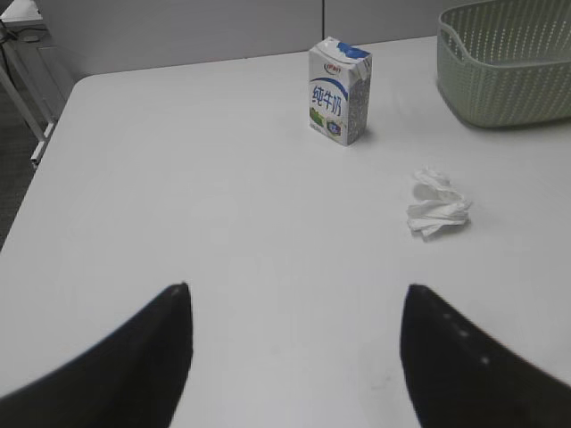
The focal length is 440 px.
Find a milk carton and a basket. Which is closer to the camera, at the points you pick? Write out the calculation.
Milk carton: at (340, 67), depth ≈ 44.9 cm
Basket: at (504, 49), depth ≈ 60.8 cm
Compare the depths: 44.9 < 60.8
Closer to the camera: milk carton
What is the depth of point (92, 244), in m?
0.44
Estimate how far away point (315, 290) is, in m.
0.38
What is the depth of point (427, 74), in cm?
60.9
